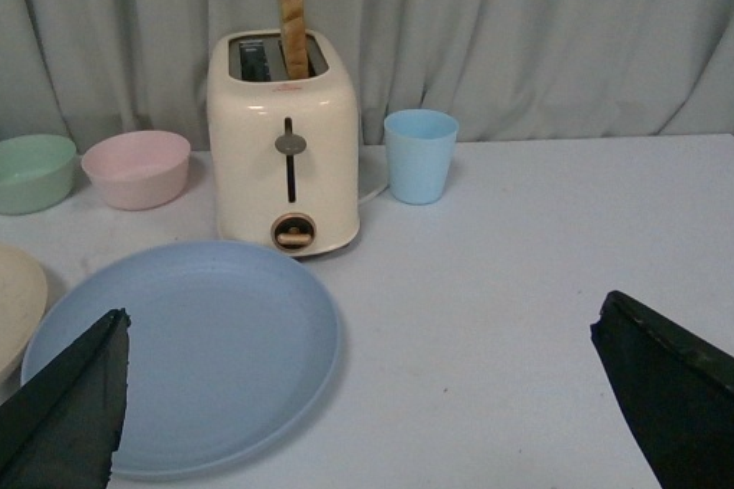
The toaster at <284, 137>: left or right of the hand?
left
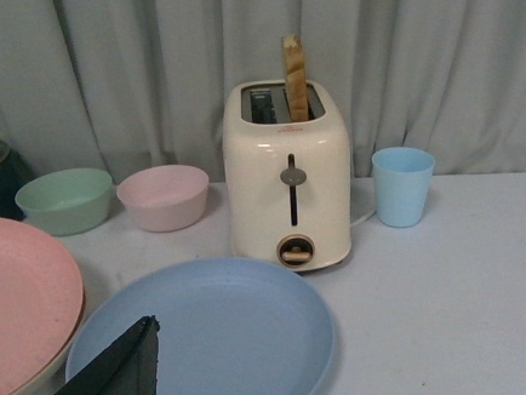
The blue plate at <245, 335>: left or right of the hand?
left
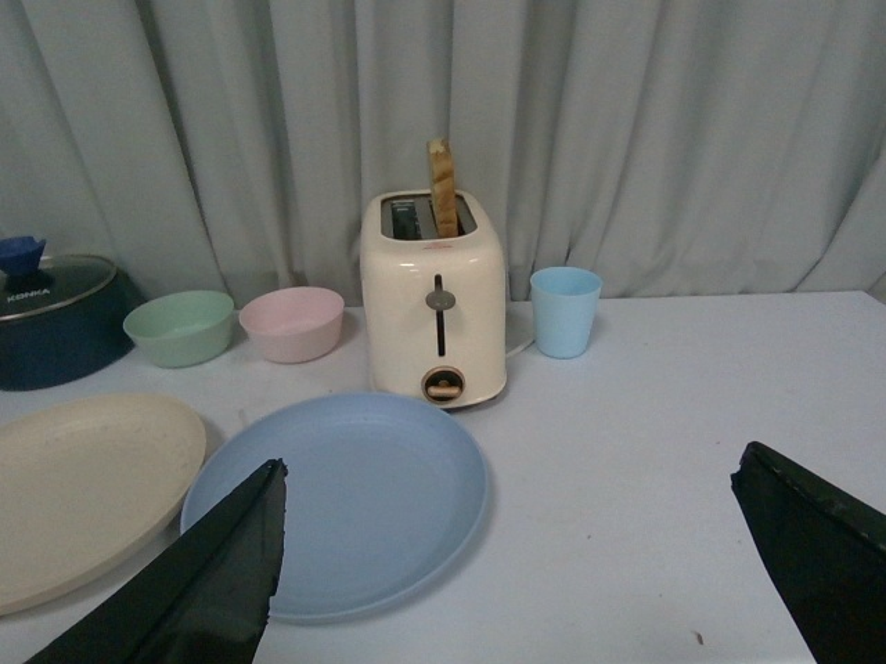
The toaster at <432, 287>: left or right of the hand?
left
